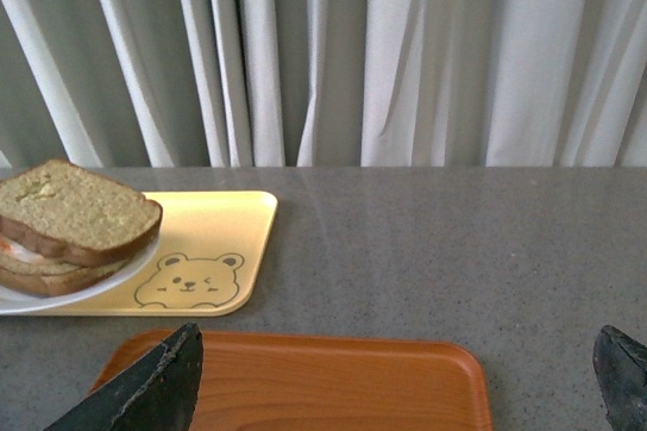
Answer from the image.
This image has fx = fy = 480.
Which way and how far, on each of its three axes, should the hand travel to reach the wooden tray seen at (x=309, y=423)? Answer in a sentence. Seen from the gripper's frame, the fingertips reach the wooden tray seen at (x=309, y=423) by moving 4.5 centimetres left, 22.8 centimetres down and 15.6 centimetres forward.
